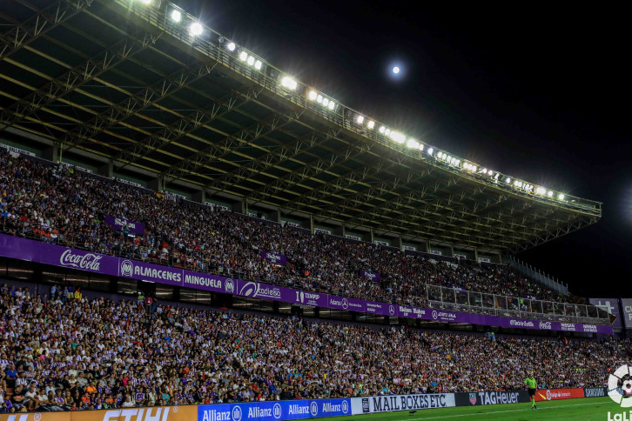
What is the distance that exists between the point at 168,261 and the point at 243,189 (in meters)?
14.8

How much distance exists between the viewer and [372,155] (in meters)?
43.9

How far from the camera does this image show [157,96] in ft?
105

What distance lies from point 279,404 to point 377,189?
83.2ft

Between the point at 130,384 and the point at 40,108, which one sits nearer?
the point at 130,384

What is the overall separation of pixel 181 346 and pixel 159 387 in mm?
4130

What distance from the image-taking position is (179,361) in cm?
2892

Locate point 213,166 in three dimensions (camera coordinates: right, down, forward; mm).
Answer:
(-7592, -3267, 43185)

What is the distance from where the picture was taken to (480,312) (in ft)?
180

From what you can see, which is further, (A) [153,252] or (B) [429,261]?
(B) [429,261]

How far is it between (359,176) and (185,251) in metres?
16.5

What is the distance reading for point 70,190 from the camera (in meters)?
33.7

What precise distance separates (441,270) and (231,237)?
2699cm

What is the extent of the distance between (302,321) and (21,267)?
20061 millimetres

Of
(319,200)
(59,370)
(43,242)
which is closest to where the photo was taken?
(59,370)

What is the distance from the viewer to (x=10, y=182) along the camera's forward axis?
29.7 meters

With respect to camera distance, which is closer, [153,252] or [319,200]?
[153,252]

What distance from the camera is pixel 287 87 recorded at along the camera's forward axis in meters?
34.3

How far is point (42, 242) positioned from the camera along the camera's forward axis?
27.4m

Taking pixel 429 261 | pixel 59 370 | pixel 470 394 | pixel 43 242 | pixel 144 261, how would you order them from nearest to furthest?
pixel 59 370
pixel 43 242
pixel 144 261
pixel 470 394
pixel 429 261

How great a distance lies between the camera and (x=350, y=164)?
150ft

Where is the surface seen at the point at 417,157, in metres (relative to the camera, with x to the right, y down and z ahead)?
(7.77, -4.11, 44.56)

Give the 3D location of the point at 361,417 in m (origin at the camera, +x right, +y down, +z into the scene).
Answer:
(2.31, 10.50, 29.47)
